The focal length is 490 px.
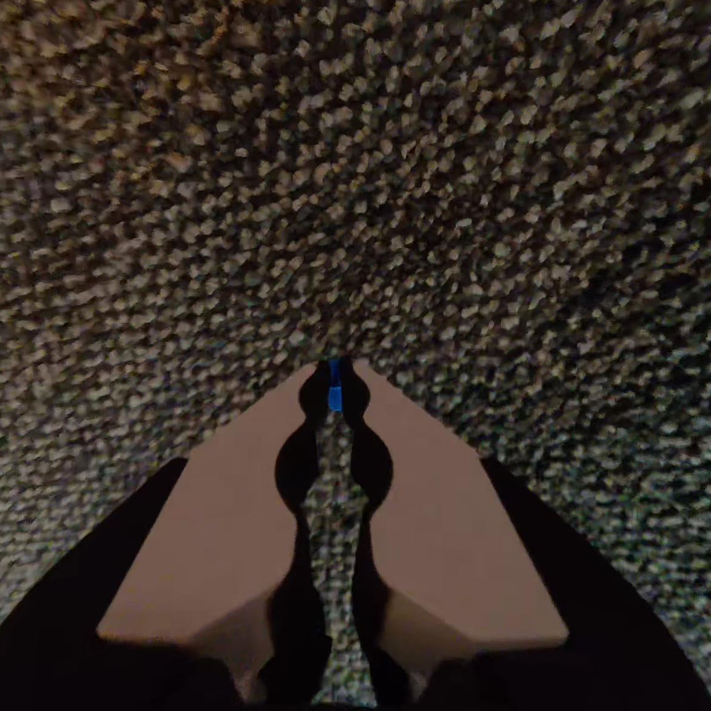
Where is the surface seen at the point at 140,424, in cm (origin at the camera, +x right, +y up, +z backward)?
(-8.9, -3.0, -19.5)

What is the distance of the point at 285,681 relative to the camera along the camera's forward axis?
0.214 meters

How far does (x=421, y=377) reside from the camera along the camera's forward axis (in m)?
0.169

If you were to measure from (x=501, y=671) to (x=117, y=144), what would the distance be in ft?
0.576

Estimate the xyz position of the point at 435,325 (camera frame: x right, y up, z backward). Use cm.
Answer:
(2.6, 0.8, -16.3)

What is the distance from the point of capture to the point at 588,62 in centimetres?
13.6

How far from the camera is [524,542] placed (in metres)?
0.075

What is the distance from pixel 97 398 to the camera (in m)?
0.194

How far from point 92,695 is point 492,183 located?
0.148 meters

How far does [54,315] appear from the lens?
0.605 ft

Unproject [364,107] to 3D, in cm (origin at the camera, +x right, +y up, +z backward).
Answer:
(0.2, 6.8, -14.7)

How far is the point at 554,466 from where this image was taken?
17.1cm

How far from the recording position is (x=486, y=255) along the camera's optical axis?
0.505 ft

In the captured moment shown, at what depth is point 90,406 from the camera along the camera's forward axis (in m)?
0.195
